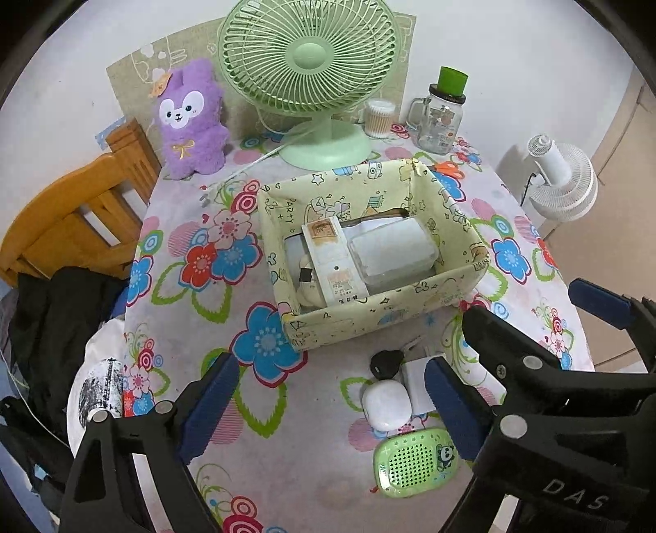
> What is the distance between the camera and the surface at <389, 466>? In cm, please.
20.3
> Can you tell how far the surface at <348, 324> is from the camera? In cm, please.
20.8
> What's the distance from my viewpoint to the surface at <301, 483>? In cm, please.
20.1
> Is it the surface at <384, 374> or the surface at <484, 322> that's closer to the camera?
surface at <484, 322>
